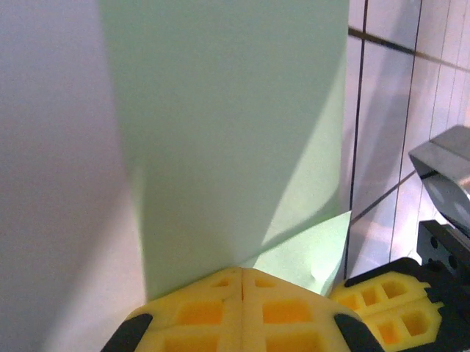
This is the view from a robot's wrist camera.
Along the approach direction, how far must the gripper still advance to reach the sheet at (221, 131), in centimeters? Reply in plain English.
Depth-wise, along the approach, the sheet at (221, 131) lies in front of the fingers by 1.1 cm.
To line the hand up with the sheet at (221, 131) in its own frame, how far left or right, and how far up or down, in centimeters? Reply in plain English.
The sideways and vertical offset from the gripper's axis to the sheet at (221, 131) is 0.5 cm left and 4.7 cm up.
